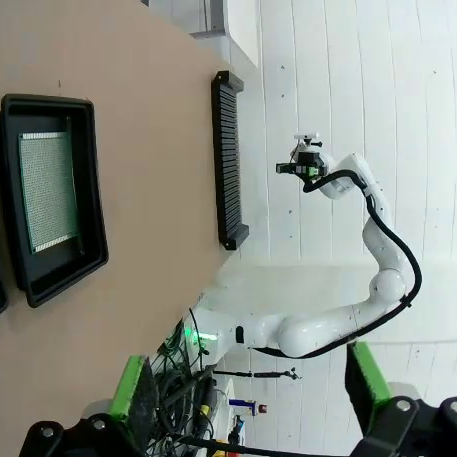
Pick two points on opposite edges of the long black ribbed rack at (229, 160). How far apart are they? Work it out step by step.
Real span ≈ 48.0 cm
Edge pixels: (226, 71), (233, 250)
Span in the image = √((233 - 226)² + (250 - 71)²) = 179 px
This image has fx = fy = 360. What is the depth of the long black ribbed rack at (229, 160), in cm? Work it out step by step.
Depth = focal length × real span / span in the image = 360 × 48.0 / 179 = 96.5 cm
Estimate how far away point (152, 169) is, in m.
0.58
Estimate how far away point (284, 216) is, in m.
2.20
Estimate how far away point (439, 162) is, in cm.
198.8
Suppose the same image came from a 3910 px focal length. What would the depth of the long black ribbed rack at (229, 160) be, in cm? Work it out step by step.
Depth = focal length × real span / span in the image = 3910 × 48.0 / 179 = 1048.5 cm
